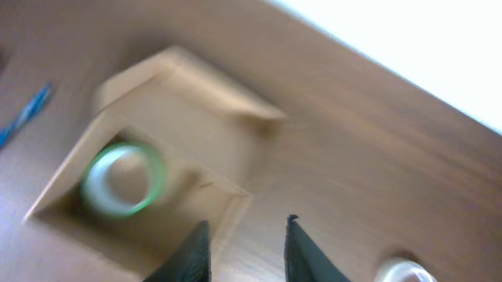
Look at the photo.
Please report the distance between the fingertips and the tape roll at (x=100, y=196). I need it in centimetres. Return JSON. Answer: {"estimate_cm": 35.0}
